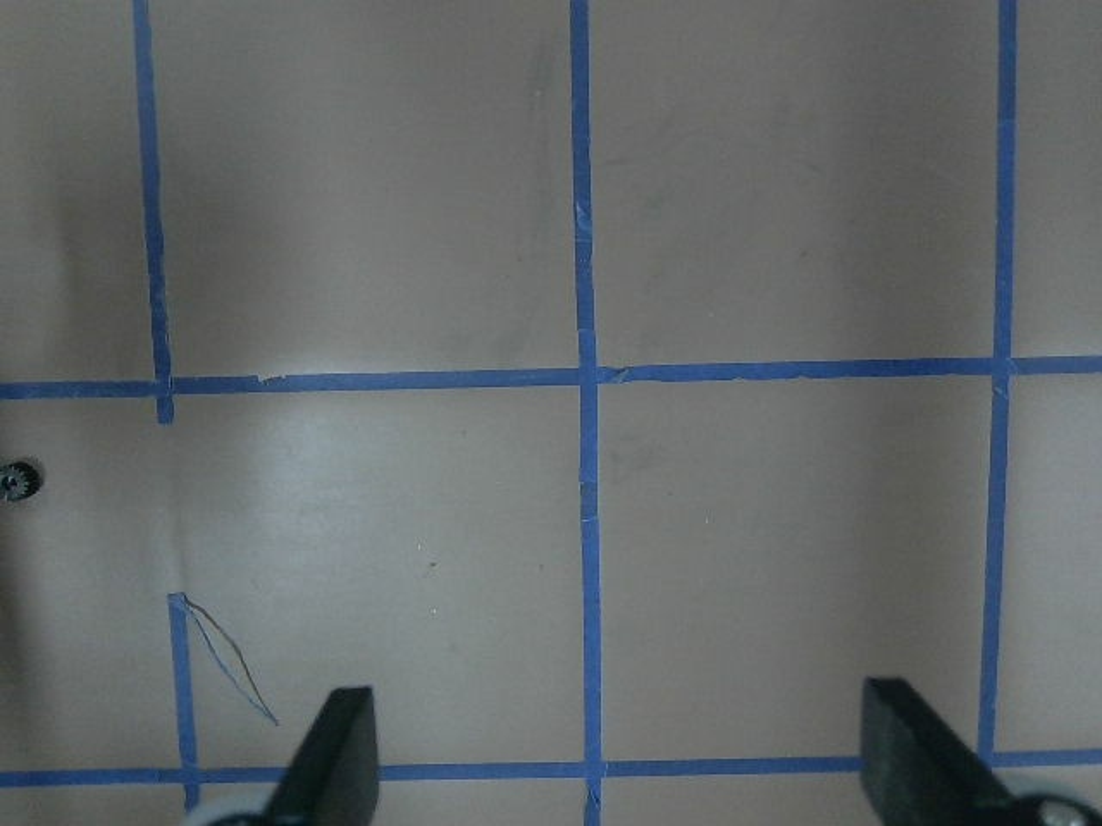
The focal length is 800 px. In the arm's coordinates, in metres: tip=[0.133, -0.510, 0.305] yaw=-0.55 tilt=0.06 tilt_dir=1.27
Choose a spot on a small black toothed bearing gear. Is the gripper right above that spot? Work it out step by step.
Small black toothed bearing gear: pixel (21, 480)
Going straight down, the gripper lands at: (585, 492)
Offset right in the image ~ -0.327 m
Offset up in the image ~ 0.013 m
Image right, in the arm's axes = (cos(yaw), sin(yaw)) = (cos(-0.55), sin(-0.55)) = (0.853, -0.523)
Image up, in the arm's axes = (-sin(yaw), cos(yaw)) = (0.523, 0.853)
Move = offset right * image right + offset up * image up = -0.327 * (0.853, -0.523) + 0.013 * (0.523, 0.853) = (-0.272, 0.182) m
New position = tip + move = (0.133, -0.510) + (-0.272, 0.182) = (-0.139, -0.328) m
Distance to move = sqrt((-0.272)**2 + 0.182**2) = 0.327 m
Lined up (within 0.02 m)? 0.327 >= 0.02, so no
